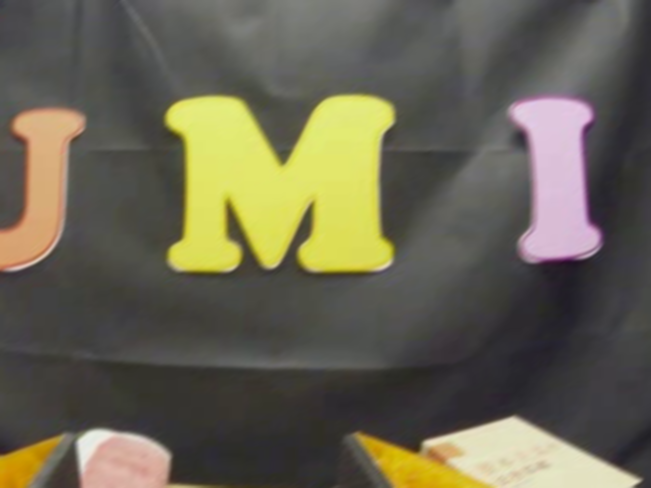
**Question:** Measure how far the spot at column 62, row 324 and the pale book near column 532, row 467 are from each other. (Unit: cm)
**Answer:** 73.5 cm

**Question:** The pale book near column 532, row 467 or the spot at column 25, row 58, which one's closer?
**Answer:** the pale book near column 532, row 467

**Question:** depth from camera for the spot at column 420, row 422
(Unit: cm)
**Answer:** 85.8 cm

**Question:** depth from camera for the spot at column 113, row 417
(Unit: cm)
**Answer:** 80.6 cm

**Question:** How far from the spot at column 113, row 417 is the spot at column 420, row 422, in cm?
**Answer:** 51.5 cm

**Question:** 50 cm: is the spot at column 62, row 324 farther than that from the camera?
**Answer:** yes

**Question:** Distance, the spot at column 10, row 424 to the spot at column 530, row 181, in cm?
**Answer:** 101.3 cm

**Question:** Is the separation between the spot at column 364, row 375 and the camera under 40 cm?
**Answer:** no

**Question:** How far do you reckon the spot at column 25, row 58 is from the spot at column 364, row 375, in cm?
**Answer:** 84.1 cm

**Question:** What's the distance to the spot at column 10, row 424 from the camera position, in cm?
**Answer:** 77.9 cm

